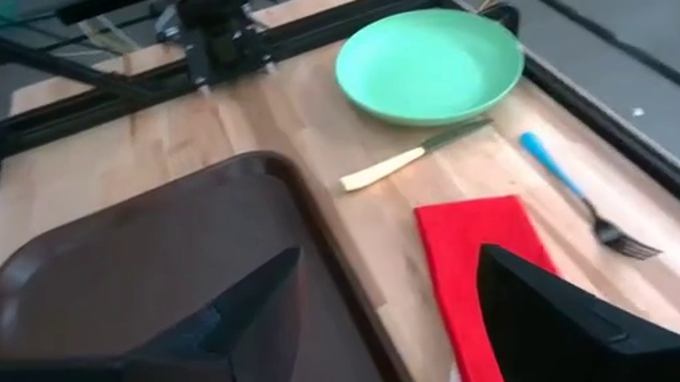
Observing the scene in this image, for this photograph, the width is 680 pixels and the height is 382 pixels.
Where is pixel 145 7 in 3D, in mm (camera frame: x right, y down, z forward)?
(-397, -375, 889)

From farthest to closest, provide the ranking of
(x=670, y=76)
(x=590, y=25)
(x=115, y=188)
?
(x=590, y=25) → (x=670, y=76) → (x=115, y=188)

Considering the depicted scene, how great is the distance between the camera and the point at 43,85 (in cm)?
72.6

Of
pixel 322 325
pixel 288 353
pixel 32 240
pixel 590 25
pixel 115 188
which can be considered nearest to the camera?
pixel 288 353

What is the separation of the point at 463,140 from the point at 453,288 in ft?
0.681

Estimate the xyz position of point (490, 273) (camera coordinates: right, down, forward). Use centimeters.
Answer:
(3.3, 1.8, 9.3)

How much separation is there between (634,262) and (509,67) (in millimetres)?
289

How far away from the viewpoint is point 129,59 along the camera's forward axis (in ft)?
2.517

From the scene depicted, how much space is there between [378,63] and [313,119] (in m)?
0.141

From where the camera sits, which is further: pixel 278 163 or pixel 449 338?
pixel 278 163

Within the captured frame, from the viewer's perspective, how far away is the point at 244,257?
0.467m

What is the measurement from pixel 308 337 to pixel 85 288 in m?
0.256

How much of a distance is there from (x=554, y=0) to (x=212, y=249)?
7.887 feet

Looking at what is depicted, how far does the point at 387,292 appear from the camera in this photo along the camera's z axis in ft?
1.376

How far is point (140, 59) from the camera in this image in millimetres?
762

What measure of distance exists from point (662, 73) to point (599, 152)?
171.9cm

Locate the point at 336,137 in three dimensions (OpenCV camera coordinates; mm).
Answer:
(-5, -70, 570)

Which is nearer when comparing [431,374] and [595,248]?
[431,374]

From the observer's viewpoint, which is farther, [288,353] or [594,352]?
[288,353]

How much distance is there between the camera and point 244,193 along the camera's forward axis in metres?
0.525

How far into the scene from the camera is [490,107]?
523mm

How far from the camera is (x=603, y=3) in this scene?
216.7cm

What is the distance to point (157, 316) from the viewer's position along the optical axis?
1.429ft
